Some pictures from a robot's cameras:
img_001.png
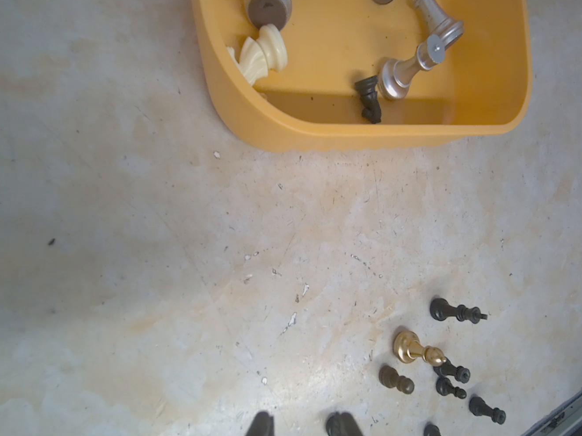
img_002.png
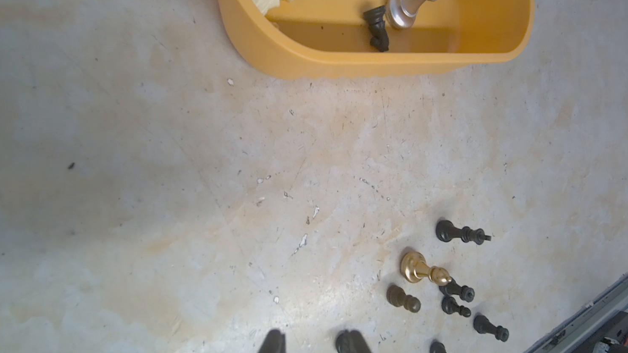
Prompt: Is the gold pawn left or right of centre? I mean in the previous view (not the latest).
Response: right

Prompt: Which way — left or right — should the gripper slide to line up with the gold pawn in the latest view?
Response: right

